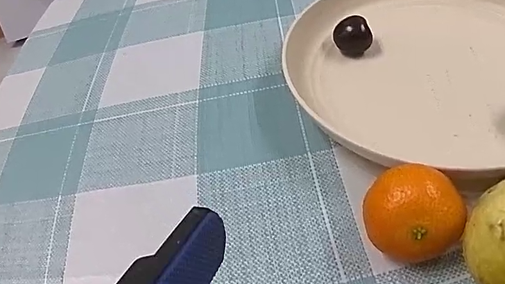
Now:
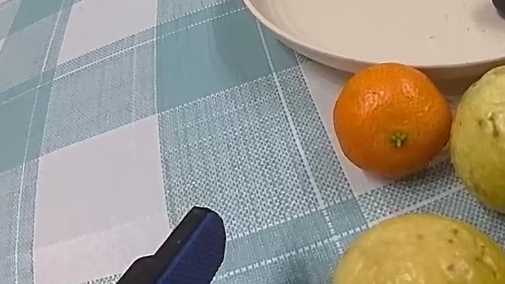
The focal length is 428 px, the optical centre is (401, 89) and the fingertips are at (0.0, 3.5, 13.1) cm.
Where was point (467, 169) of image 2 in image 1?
[475, 263]
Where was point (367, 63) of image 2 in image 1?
[397, 161]
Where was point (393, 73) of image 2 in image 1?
[420, 175]
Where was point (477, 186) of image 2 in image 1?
[482, 278]
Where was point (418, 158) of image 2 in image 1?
[434, 248]
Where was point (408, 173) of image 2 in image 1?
[423, 259]
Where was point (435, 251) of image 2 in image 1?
out of view
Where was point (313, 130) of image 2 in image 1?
[341, 211]
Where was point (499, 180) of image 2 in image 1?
[501, 276]
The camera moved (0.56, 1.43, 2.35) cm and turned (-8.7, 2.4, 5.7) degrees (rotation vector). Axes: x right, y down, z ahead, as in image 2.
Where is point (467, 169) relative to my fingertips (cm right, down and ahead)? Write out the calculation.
Match in image 1: (475, 263)
Lens distortion: too large to triangulate
Estimated depth: about 14.5 cm
Right of the camera = (x - centre x) * depth / focal length = (467 - 401) * 14.5 / 428 = 2.2 cm
Down from the camera = (y - centre y) * depth / focal length = (169 - 89) * 14.5 / 428 = 2.7 cm
From the fingertips = (right, down, depth) - fingertips = (2.2, 2.7, 14.5) - (0.0, 3.5, 13.1) = (2.2, -0.8, 1.4) cm
If I closed now, would that point be between the fingertips? no
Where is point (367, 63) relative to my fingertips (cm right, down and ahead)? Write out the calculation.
Match in image 1: (397, 161)
Lens distortion: small
Without the rotation = (397, 161) rotated by (8.7, -2.4, -5.7) degrees = (383, 96)
Parallax in y = 96 - 63 = 33 px
Pixels from centre = 96 - 89 = 7 px
Depth = (focal length * move down - pixels from centre * move ahead) / parallax = (428 * 1.43 - 7 * 2.35) / 33 = (612.04 - 16.45) / 33 = 595.59 / 33 = 18.0 cm
Right of the camera = (x - centre x) * depth / focal length = (367 - 401) * 18.0 / 428 = -1.4 cm
Down from the camera = (y - centre y) * depth / focal length = (63 - 89) * 18.0 / 428 = -1.1 cm
From the fingertips = (right, down, depth) - fingertips = (-1.4, -1.1, 18.0) - (0.0, 3.5, 13.1) = (-1.4, -4.6, 4.9) cm
If I closed now, would that point be between the fingertips? no
